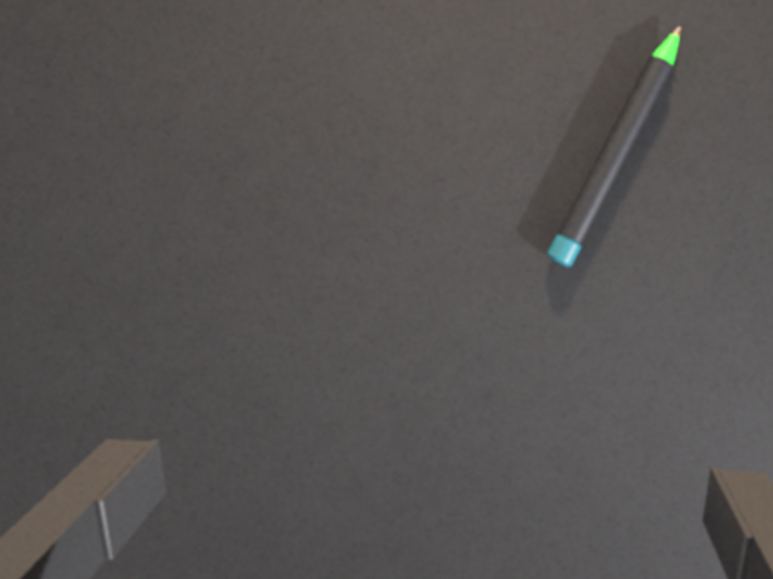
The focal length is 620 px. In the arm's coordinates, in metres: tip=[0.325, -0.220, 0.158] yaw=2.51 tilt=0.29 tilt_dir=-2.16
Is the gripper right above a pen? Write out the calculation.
Pen: pixel (613, 152)
Where the gripper would land: (473, 353)
Error right in the image ≈ 0.048 m
Error up in the image ≈ 0.073 m
Image right, in the arm's axes = (cos(yaw), sin(yaw)) = (cos(2.51), sin(2.51)) = (-0.807, 0.590)
Image up, in the arm's axes = (-sin(yaw), cos(yaw)) = (-0.590, -0.807)
Move = error right × image right + error up × image up = 0.048 × (-0.807, 0.590) + 0.073 × (-0.590, -0.807) = (-0.082, -0.031) m
Goal = tip + move = (0.325, -0.220) + (-0.082, -0.031) = (0.243, -0.251) m
Distance to move = √((-0.082)² + (-0.031)²) = 0.088 m
Lined up (within 0.02 m)? 0.088 ≥ 0.02, so no
